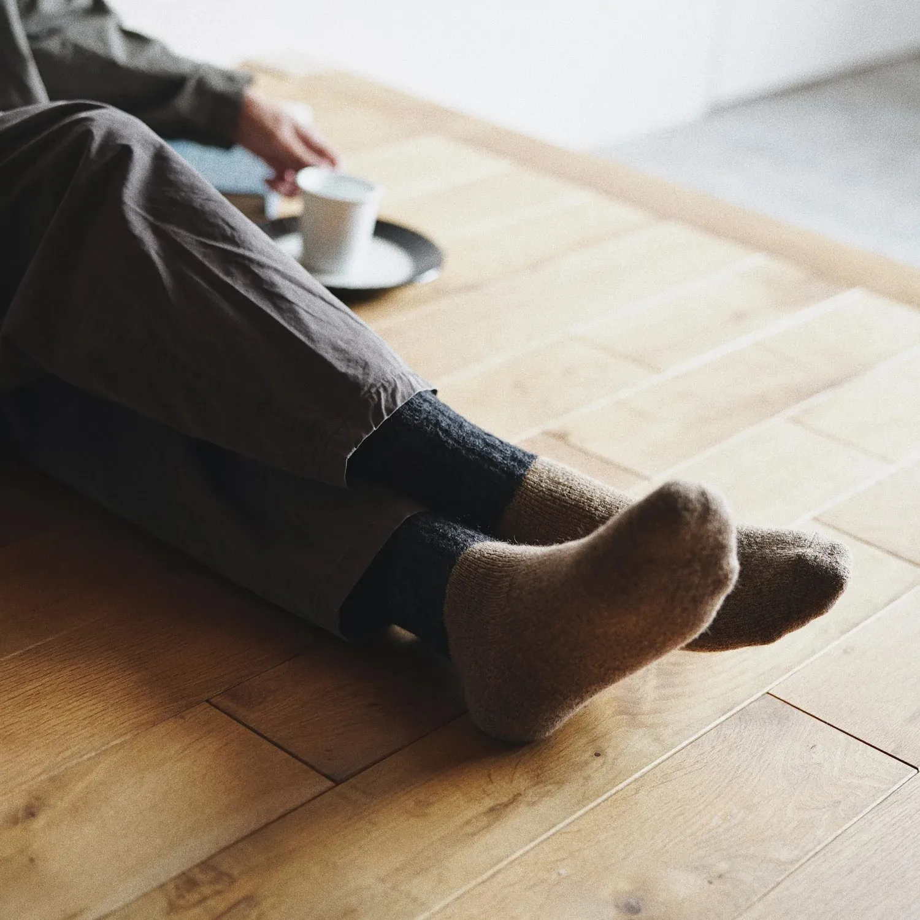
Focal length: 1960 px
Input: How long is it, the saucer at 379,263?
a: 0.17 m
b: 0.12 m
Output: a
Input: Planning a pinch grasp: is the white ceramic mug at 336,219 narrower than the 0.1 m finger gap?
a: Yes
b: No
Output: a
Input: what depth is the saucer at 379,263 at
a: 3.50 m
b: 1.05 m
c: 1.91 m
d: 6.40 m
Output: c
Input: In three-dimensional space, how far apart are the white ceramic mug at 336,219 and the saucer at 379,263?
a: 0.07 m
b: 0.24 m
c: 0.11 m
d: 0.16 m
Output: c
